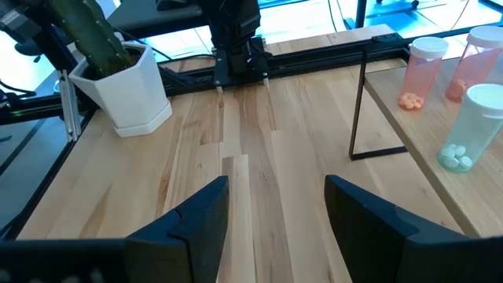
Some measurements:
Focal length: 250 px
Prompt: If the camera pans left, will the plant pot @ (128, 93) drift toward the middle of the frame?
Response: yes

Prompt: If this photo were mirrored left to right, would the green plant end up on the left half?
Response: no

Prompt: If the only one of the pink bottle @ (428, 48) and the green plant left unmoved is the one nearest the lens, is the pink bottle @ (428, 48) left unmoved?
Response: yes

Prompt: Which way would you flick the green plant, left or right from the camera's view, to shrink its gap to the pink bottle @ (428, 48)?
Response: right

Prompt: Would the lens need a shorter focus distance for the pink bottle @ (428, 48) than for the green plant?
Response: yes

